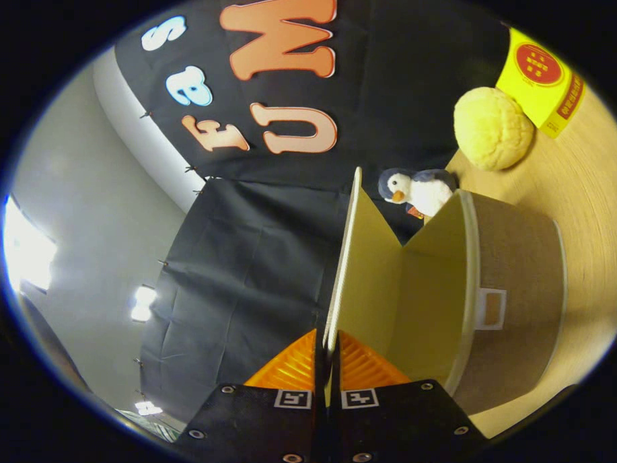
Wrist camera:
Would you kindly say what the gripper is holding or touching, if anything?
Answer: The gripper appears to be holding the edge of a side panel of the open beige box.
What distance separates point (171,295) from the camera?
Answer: 999 mm
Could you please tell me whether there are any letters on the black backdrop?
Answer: Yes, there are several colourful letters on the black backdrop.
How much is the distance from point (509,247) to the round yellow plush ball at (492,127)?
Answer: 223 mm
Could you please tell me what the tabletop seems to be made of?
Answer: The tabletop seems to be made of light-coloured wood or a wood-look material.
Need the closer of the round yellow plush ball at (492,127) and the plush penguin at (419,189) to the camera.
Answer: the round yellow plush ball
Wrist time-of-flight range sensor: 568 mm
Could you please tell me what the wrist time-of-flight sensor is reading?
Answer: 568 mm
